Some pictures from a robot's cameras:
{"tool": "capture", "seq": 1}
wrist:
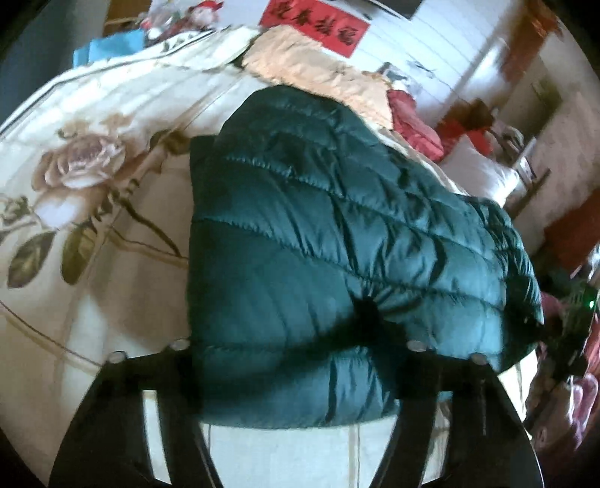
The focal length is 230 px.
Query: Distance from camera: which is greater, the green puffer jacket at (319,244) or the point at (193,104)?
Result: The more distant is the point at (193,104).
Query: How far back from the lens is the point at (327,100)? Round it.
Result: Around 17cm.
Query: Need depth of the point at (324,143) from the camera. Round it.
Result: 14cm.
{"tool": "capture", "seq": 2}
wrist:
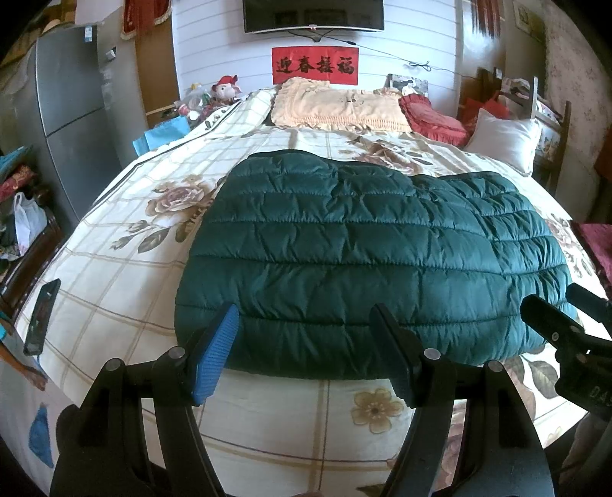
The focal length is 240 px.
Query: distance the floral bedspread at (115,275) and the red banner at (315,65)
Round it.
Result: Just about 138cm.
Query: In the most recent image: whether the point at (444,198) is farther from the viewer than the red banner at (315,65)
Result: nope
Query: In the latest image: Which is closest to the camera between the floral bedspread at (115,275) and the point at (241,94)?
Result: The floral bedspread at (115,275), it seems.
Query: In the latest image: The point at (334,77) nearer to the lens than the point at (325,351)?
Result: nope
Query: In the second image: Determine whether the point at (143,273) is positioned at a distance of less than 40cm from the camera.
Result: yep
